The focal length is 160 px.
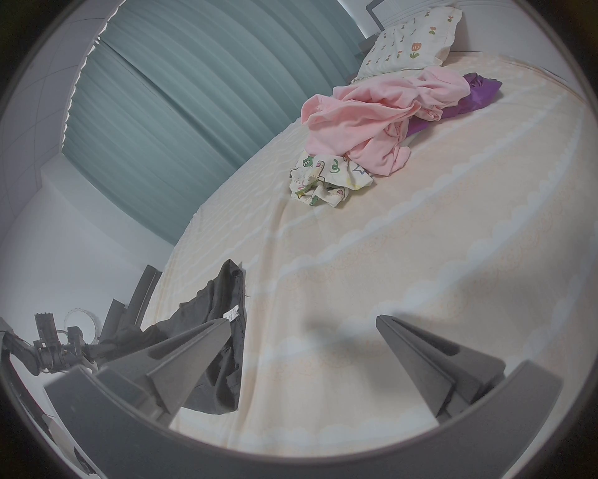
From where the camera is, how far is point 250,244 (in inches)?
11.24

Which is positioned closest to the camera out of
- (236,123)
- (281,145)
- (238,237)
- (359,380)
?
(359,380)

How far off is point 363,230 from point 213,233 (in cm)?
48.9

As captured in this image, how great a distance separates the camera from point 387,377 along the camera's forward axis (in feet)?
0.24

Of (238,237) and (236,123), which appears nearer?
(238,237)

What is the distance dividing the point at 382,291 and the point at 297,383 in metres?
0.10

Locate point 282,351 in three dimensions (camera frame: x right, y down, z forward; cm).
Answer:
(-1.4, 10.1, 12.8)

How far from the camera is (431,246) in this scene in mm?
105

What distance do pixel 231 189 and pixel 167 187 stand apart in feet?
4.64

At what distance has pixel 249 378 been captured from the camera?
0.12 metres

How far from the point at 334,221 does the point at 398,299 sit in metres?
0.11

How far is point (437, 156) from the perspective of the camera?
14.2 cm

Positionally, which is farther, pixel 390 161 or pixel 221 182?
pixel 221 182

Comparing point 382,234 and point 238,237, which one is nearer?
point 382,234

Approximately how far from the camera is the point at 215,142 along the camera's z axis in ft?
4.05

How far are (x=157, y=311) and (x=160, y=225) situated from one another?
198.2 cm

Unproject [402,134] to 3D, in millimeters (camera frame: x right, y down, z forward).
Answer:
(145, -147, 176)

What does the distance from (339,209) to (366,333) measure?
0.14m

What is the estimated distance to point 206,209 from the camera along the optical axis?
987 millimetres

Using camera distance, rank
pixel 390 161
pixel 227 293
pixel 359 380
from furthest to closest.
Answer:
1. pixel 227 293
2. pixel 390 161
3. pixel 359 380

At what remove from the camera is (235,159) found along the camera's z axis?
1.38 m

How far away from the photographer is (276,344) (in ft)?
0.45

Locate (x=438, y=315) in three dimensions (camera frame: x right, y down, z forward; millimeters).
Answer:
(90, 49, 78)
